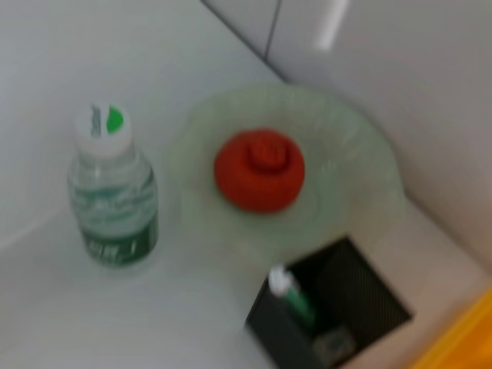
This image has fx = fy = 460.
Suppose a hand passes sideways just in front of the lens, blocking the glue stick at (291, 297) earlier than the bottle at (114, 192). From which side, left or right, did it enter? right
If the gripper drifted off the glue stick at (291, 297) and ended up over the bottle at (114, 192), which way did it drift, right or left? left
